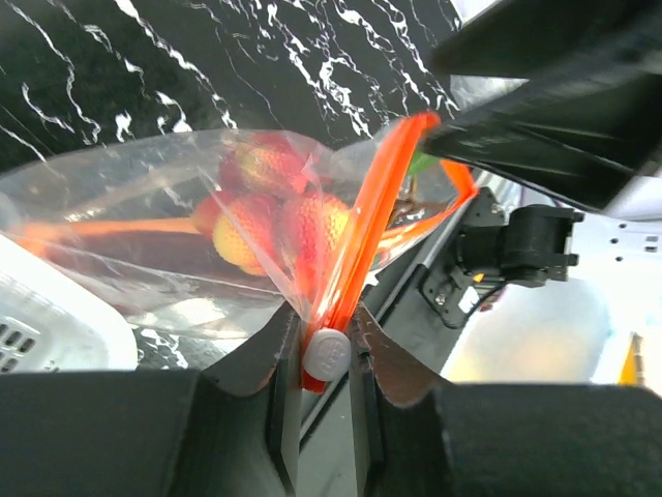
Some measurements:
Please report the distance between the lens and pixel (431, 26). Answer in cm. roughly 52.9 cm
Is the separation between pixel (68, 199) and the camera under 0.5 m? yes
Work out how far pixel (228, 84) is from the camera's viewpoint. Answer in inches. roughly 14.6 in
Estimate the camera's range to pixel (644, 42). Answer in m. roughly 0.122 m
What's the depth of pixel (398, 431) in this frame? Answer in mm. roughly 51 mm
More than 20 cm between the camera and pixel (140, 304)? yes
